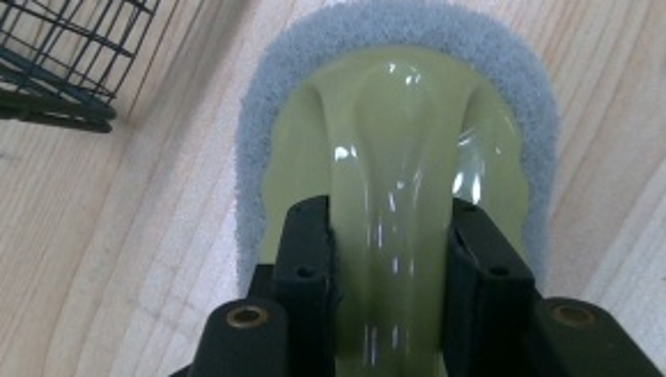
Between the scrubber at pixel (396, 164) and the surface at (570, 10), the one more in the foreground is the scrubber at pixel (396, 164).
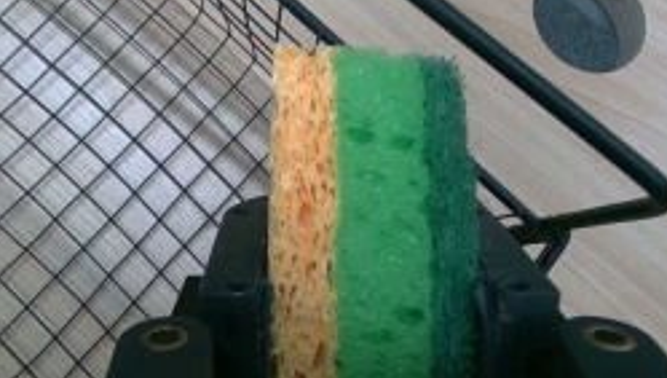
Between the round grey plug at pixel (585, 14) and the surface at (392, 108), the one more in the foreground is the surface at (392, 108).
